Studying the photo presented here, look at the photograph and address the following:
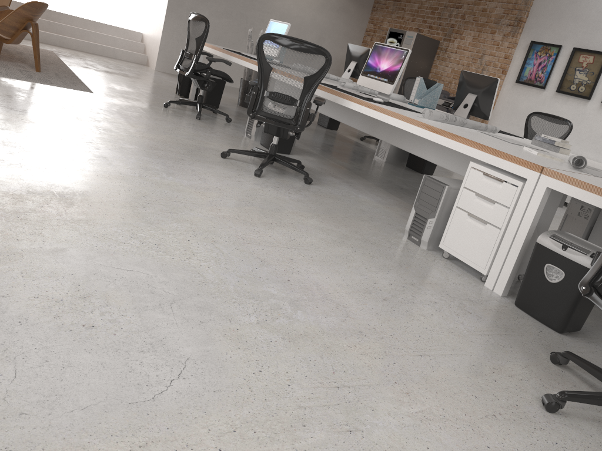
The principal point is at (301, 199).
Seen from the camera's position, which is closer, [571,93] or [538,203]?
[538,203]

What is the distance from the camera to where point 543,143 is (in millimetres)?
4600

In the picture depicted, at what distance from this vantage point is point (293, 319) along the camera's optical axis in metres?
2.09

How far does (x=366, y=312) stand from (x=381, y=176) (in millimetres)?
3268

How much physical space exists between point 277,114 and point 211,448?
9.87 feet

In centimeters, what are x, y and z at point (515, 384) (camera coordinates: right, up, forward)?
(85, -74, 208)

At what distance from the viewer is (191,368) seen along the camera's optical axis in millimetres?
1623

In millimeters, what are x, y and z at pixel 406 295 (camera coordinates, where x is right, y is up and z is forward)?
(533, -488, 2630)

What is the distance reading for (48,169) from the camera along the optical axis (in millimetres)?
2964

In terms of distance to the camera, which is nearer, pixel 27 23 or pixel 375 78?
pixel 375 78

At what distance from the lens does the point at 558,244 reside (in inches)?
106

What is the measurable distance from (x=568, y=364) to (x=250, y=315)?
1489 mm

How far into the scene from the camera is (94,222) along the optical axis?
2457 millimetres

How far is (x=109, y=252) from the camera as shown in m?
2.21

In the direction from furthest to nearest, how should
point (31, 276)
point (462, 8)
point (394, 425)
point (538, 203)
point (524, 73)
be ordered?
point (462, 8)
point (524, 73)
point (538, 203)
point (31, 276)
point (394, 425)

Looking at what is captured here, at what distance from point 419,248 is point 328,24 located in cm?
813

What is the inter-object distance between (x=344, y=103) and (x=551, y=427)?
9.68ft

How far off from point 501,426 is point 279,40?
3035 mm

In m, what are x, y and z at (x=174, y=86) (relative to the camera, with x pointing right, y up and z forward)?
(-1.89, 1.68, 7.77)

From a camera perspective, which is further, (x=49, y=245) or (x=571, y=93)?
(x=571, y=93)

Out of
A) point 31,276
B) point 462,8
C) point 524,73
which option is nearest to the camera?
point 31,276

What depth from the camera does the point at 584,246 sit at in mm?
2645

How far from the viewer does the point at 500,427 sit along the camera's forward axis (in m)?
1.77
